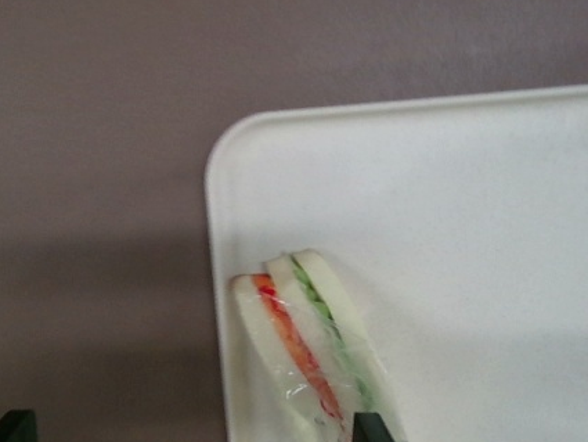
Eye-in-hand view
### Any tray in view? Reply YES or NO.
YES

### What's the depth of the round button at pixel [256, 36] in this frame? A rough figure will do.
The camera can't see the round button from here.

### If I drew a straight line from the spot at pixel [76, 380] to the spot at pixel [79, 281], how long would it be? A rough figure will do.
About 59 mm, straight-line.

